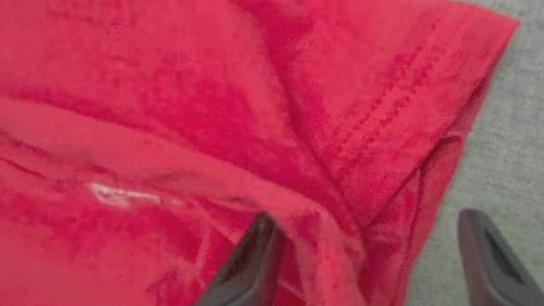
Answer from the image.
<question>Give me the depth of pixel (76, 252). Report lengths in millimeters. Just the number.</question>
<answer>137</answer>
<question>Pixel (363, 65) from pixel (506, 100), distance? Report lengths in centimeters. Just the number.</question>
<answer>4.1</answer>
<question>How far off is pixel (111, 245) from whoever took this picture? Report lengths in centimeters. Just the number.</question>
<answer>13.4</answer>
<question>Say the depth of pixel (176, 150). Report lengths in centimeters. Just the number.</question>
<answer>12.6</answer>
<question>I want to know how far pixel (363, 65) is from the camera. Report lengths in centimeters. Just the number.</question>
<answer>11.9</answer>
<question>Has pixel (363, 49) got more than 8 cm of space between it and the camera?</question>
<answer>yes</answer>
